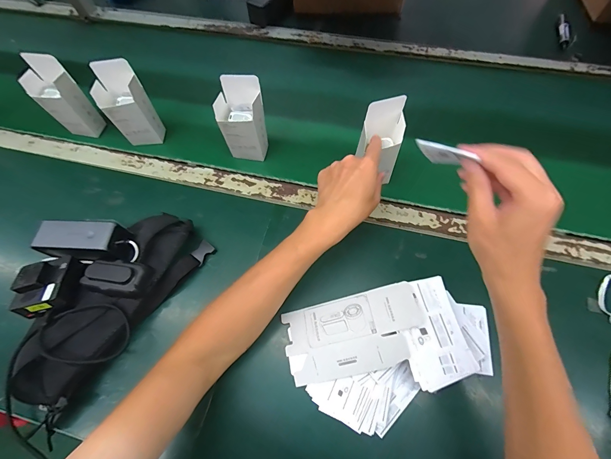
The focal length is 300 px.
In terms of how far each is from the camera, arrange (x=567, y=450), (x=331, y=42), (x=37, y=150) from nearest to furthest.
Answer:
(x=567, y=450) → (x=37, y=150) → (x=331, y=42)

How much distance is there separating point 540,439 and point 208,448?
0.36 meters

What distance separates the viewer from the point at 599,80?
2.027 ft

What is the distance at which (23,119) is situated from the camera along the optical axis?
25.57 inches

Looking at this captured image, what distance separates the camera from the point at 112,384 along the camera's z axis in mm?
436

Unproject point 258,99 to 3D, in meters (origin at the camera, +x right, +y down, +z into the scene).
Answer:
(-0.076, -0.211, 0.489)

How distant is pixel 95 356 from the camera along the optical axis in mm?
404

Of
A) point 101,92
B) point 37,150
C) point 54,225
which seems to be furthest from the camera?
point 37,150

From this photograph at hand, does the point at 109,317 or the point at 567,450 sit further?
the point at 109,317

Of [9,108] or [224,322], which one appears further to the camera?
[9,108]

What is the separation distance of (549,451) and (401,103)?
0.42 meters

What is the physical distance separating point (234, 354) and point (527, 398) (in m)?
0.32

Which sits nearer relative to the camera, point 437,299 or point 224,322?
point 224,322

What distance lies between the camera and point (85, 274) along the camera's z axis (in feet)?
1.45

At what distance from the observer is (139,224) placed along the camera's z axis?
0.51 meters

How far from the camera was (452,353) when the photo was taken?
38.1 centimetres

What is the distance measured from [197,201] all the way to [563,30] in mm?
867

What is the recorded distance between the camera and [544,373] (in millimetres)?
269

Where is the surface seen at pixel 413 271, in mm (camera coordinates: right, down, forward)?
(171, 66, 476)

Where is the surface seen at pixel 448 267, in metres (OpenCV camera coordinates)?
(0.220, 0.058, 0.464)

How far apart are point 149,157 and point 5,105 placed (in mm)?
373

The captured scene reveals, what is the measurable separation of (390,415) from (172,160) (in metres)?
0.56

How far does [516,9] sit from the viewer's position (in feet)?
2.58
